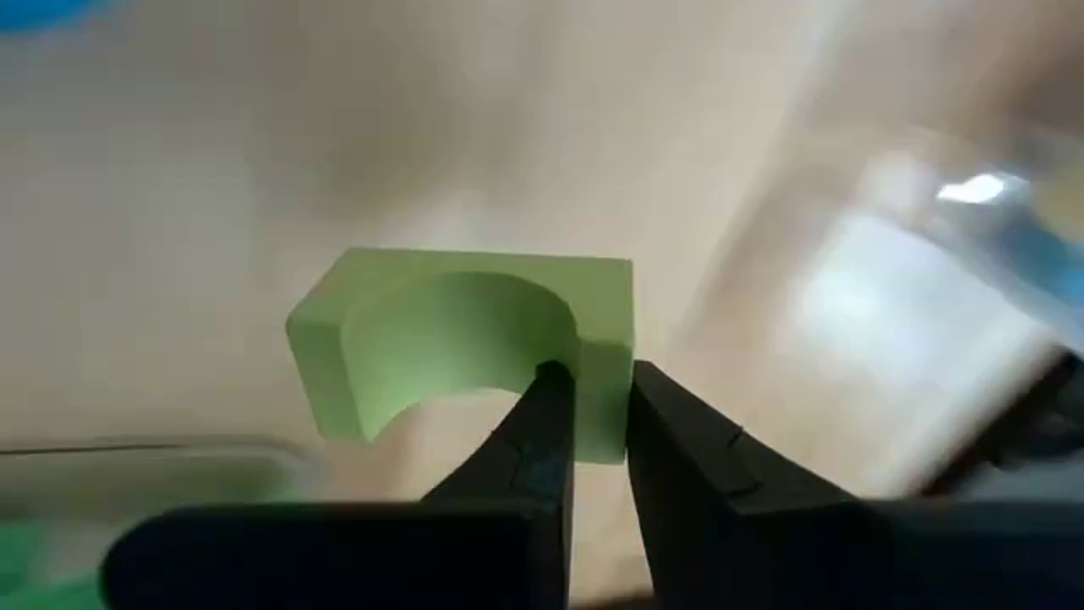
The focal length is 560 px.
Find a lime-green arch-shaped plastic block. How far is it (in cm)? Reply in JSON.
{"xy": [419, 324], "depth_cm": 10.5}
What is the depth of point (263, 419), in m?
0.182
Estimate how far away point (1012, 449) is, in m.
0.360
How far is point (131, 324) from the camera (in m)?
0.148
